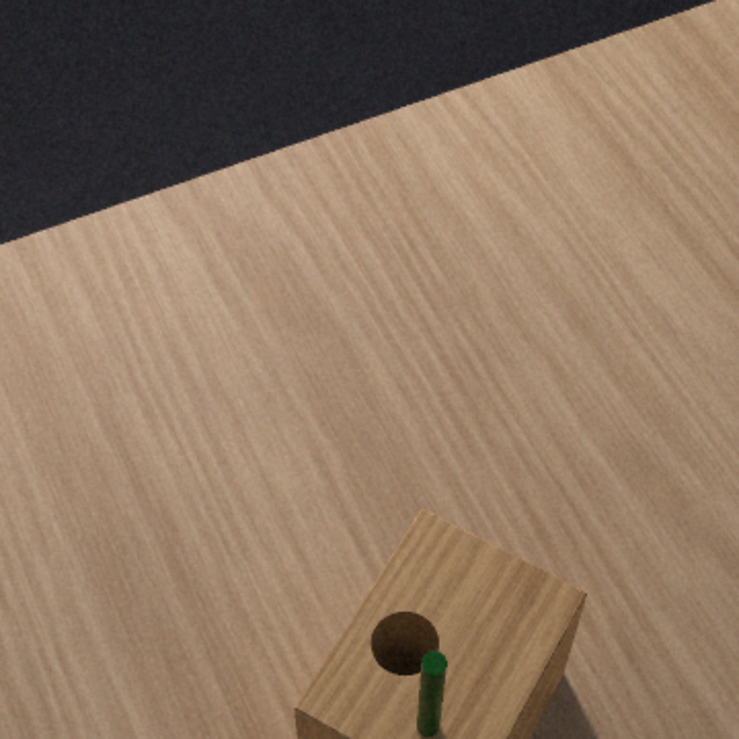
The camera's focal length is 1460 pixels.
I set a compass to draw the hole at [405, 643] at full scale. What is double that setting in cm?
1.9
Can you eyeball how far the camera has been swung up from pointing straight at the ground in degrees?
34
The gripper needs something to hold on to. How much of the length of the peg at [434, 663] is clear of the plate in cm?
4.4
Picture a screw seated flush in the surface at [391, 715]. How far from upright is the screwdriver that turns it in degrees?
0
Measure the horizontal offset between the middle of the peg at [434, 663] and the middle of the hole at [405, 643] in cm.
2.4
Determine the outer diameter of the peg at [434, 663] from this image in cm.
0.6
